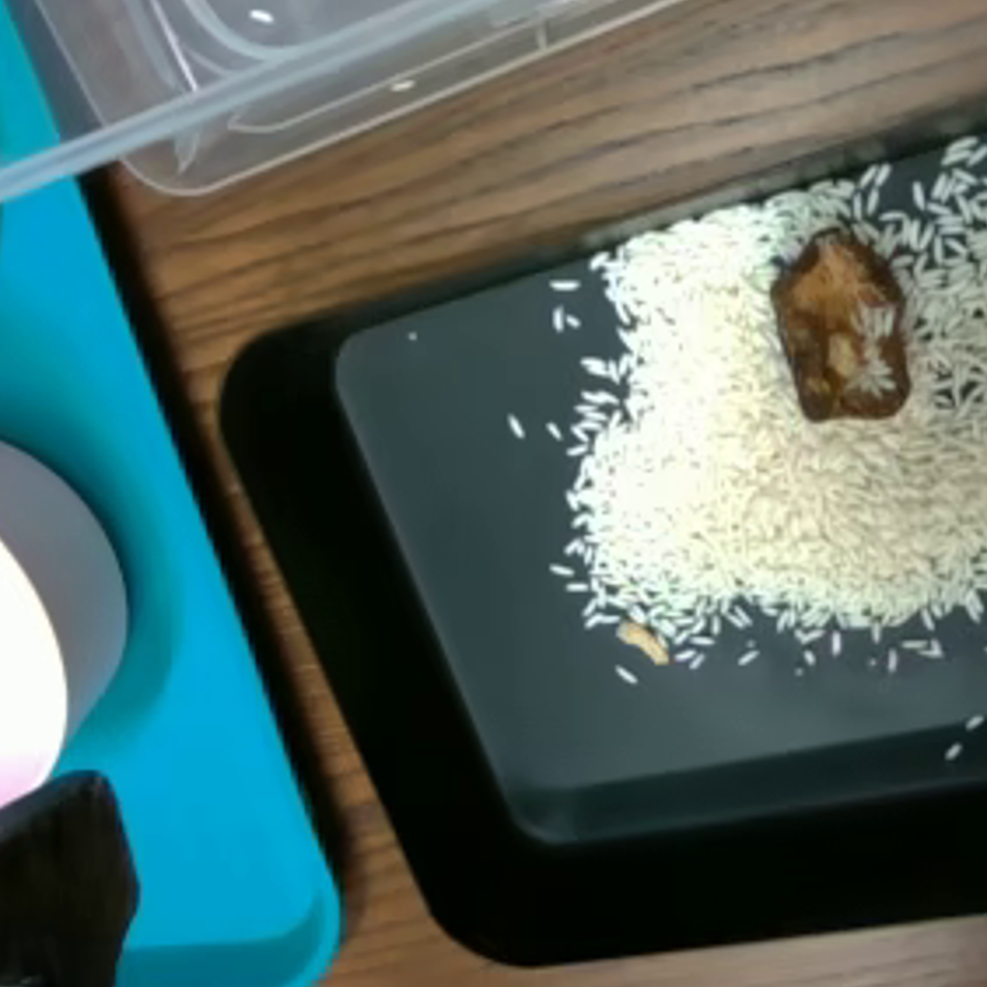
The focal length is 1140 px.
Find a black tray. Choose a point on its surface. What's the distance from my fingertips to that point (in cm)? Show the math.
Where the fingertips would meet: pixel (663, 840), depth ≈ 9.5 cm
Black tray: pixel (712, 806), depth ≈ 32.8 cm
Ahead = object depth - fingertip depth = 32.8 - 9.5 = 23.3 cm
Right of the fingertips ≈ 1.4 cm
Down from the fingertips ≈ 7.6 cm
Total distance = sqrt(ahead^2 + right^2 + down^2) = sqrt(23.3^2 + 1.4^2 + 7.6^2) = 24.5 cm
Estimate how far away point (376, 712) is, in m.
0.309
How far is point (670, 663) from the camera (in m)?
0.316
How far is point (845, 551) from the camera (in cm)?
29.4
